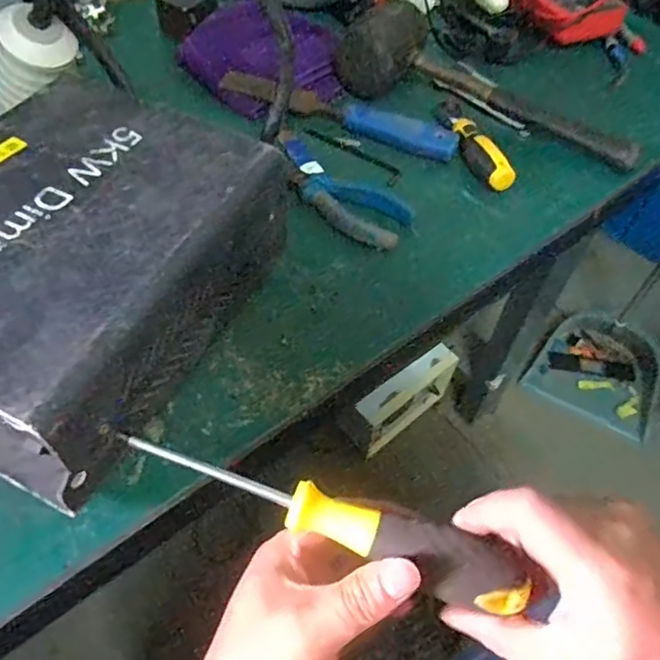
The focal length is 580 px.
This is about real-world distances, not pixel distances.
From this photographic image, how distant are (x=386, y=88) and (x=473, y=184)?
0.131 meters

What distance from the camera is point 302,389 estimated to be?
0.380 meters

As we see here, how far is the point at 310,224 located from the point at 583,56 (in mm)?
439

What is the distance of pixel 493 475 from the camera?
1319 millimetres

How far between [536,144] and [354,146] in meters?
0.171

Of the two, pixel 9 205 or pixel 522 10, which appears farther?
pixel 522 10

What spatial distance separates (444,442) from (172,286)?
1073mm

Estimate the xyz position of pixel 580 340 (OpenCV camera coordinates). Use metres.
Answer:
(0.617, 0.025, 1.433)

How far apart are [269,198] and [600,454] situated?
1.209 m

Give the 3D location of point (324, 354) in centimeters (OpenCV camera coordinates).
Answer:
(-0.4, 1.7, 40.1)

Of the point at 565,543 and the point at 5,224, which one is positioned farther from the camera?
the point at 5,224

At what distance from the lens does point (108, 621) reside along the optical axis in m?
1.004

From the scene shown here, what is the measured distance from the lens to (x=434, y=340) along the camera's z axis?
431mm

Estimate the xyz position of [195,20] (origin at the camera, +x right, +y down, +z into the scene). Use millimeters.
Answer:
(-138, -319, 600)

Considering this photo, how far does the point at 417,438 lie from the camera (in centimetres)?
126.9

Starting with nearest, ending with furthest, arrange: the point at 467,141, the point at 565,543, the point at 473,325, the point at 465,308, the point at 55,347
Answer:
the point at 565,543, the point at 55,347, the point at 465,308, the point at 467,141, the point at 473,325

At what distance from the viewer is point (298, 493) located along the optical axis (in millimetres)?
269

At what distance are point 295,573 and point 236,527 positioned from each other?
86.7 centimetres

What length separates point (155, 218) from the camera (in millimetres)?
320

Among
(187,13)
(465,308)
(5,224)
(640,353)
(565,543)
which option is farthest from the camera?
(640,353)

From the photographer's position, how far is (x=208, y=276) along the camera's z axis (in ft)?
1.100

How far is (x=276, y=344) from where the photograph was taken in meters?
0.400

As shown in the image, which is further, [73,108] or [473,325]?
[473,325]
